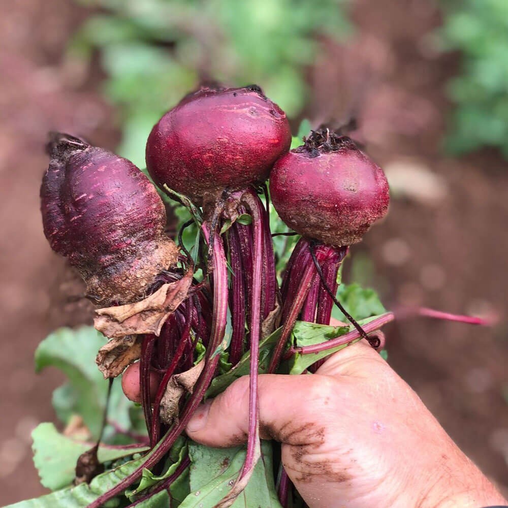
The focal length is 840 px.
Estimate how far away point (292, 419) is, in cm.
35.9
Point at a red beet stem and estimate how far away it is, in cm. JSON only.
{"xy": [170, 373], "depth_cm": 37.1}
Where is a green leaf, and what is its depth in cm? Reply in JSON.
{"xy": [65, 455], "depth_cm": 47.3}
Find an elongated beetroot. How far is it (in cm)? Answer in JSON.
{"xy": [104, 220], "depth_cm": 35.6}
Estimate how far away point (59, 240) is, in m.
0.37
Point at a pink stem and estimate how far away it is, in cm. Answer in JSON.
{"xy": [254, 331], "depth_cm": 36.7}
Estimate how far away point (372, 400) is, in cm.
37.1
